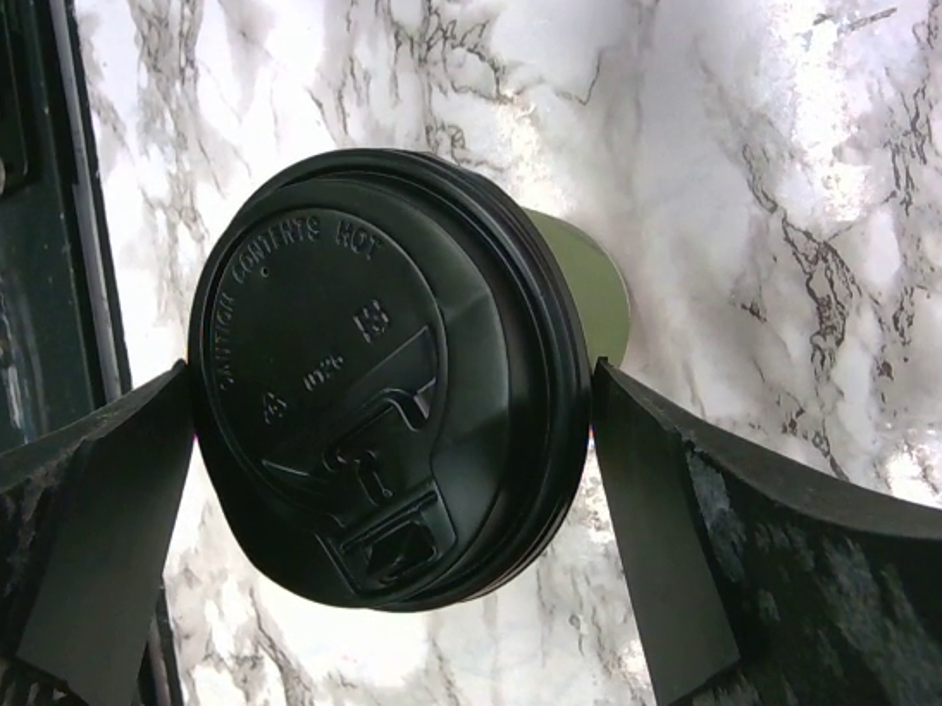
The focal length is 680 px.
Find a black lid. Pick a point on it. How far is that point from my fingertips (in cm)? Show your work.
Where the fingertips would meet: at (393, 385), depth: about 14.9 cm
Black lid: at (391, 365), depth: about 11.9 cm
Forward = object depth - fingertip depth = 11.9 - 14.9 = -3.0 cm
Right of the fingertips: about 0.1 cm
Down from the fingertips: about -0.7 cm
Total distance = sqrt(forward^2 + right^2 + down^2) = sqrt((-3.0)^2 + 0.1^2 + (-0.7)^2) = 3.1 cm
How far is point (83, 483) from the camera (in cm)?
9.6
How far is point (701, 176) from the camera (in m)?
0.204
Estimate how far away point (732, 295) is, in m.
0.201
